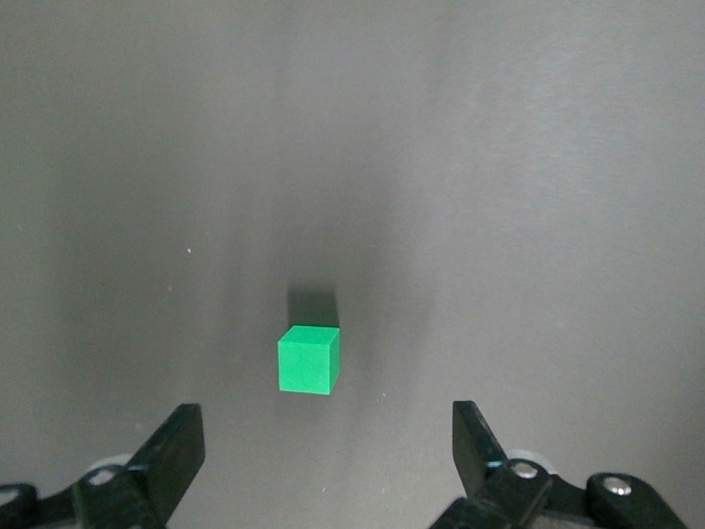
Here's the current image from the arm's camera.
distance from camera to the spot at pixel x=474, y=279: 283mm
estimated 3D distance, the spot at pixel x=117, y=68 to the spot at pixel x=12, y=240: 164mm
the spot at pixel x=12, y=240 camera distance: 337mm
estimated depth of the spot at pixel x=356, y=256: 294mm
